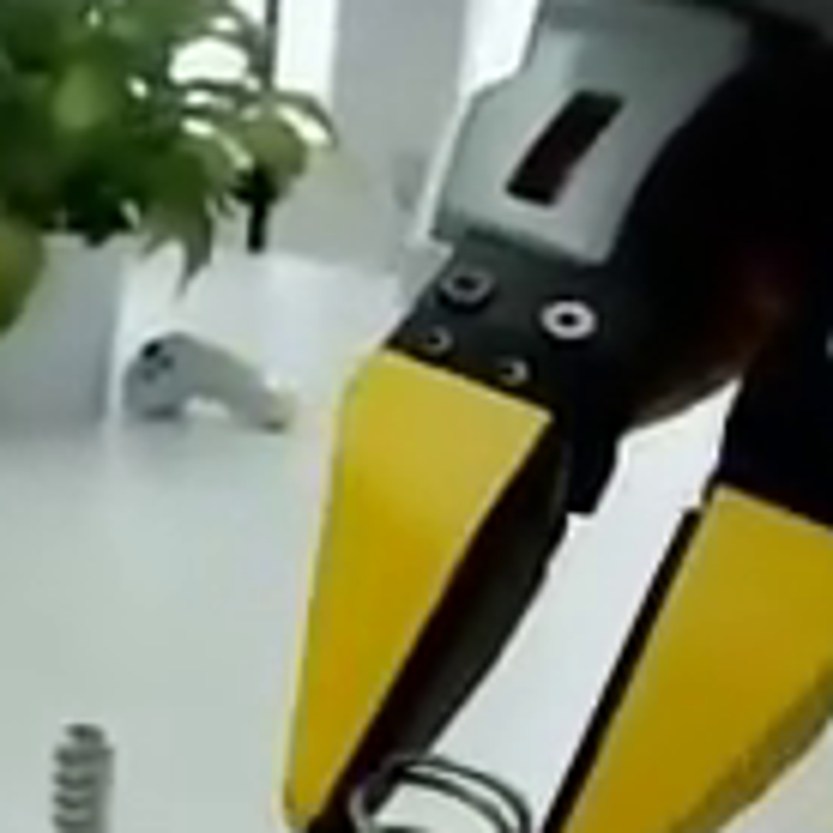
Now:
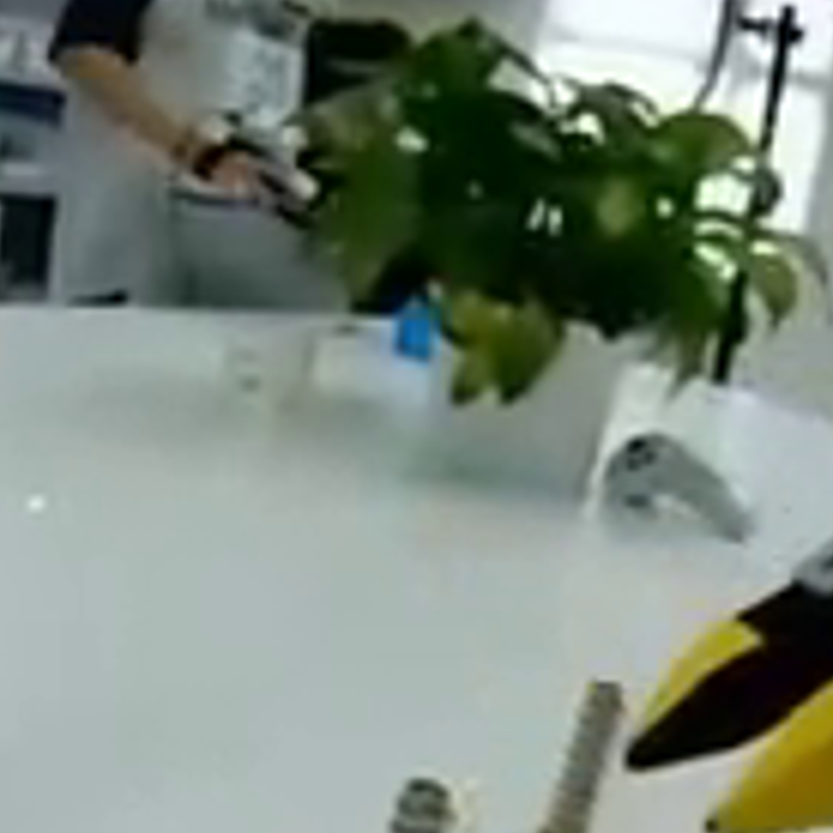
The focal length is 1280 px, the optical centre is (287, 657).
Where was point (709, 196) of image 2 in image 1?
[188, 67]
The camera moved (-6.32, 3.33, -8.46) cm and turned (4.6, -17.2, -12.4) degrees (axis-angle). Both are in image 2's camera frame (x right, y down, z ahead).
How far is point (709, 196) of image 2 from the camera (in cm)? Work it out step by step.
Match in image 1: (188, 67)
Lens distortion: too large to triangulate
Depth by eye ~ 84.6 cm
